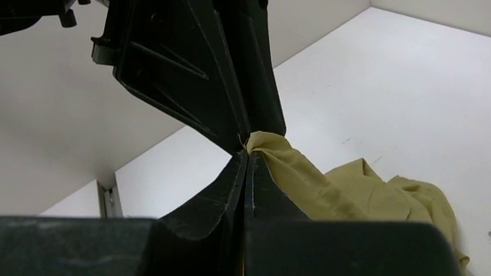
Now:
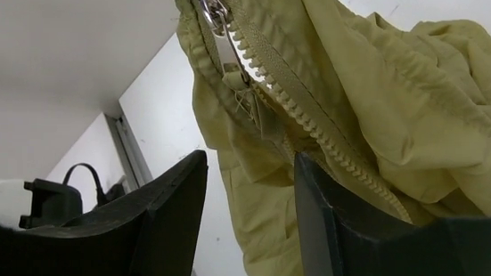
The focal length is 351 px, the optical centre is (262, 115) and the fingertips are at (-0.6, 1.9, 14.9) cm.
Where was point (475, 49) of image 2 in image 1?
[437, 210]
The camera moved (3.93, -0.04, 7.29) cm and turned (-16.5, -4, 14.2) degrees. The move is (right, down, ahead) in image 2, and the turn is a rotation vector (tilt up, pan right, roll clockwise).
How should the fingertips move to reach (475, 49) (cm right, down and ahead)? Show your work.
Match in image 1: (437, 210)
Lens distortion: small, but the shift is too small to rely on once the turn is undone
Depth by eye ≈ 27.3 cm
Right of the camera ≈ 16.8 cm
Down from the camera ≈ -5.2 cm
Offset = (right, down, depth) − fingertips = (16.8, -5.2, 27.3) − (-0.6, 1.9, 14.9) = (17.4, -7.1, 12.4) cm
Between the fingers? no
